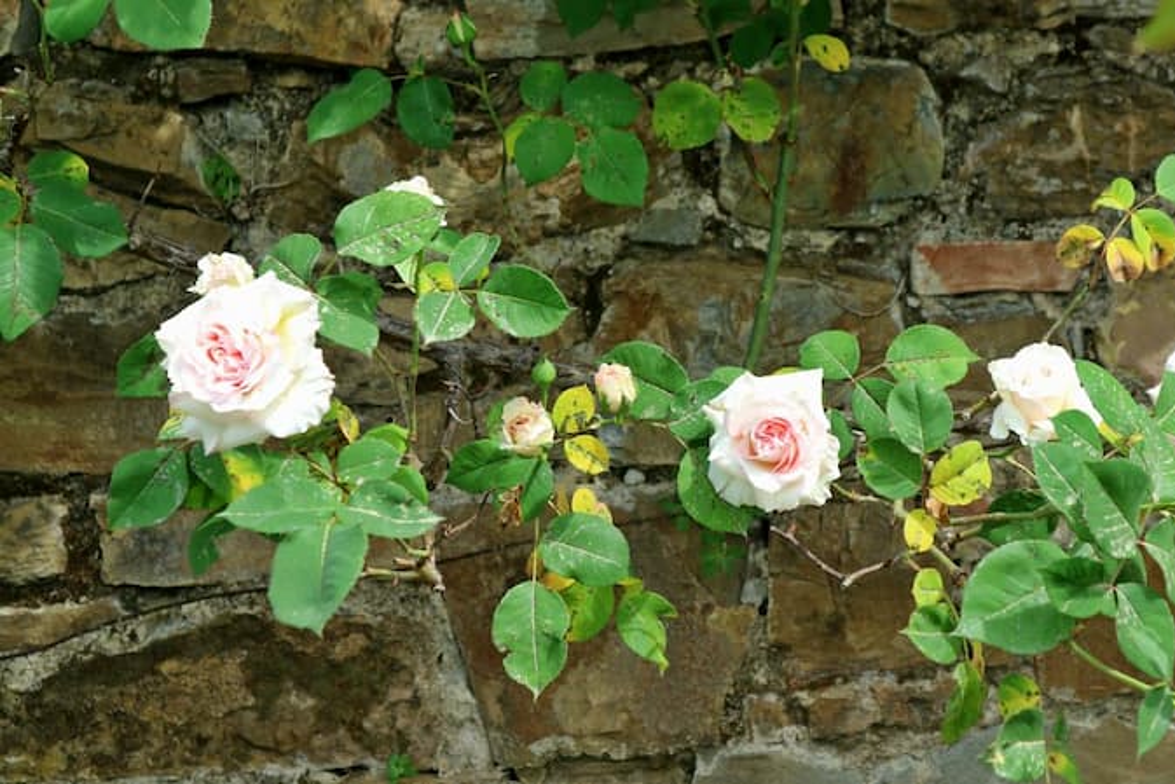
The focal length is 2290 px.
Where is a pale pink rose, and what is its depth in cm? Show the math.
Pixel: (247, 364)
Opposite edges: (184, 435), (308, 292)
Size in the image = √((308 - 184)² + (435 - 292)²) = 189 px
True size ≈ 9.7 cm
Depth = focal length × true size / size in the image = 2290 × 9.7 / 189 = 117.5 cm
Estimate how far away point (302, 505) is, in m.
1.143
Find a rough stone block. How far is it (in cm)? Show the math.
Pixel: (728, 304)
Opposite edges: (606, 308), (896, 315)
Size in the image = √((896 - 606)² + (315 - 308)²) = 290 px
True size ≈ 18.5 cm
Depth = focal length × true size / size in the image = 2290 × 18.5 / 290 = 146.1 cm
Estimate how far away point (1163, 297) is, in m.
1.483
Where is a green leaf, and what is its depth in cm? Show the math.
Pixel: (1015, 601)
Opposite edges: (1011, 652), (1016, 542)
Size in the image = √((1016 - 1011)² + (652 - 542)²) = 110 px
True size ≈ 5.5 cm
Depth = focal length × true size / size in the image = 2290 × 5.5 / 110 = 114.5 cm
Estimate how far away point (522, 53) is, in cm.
143.1
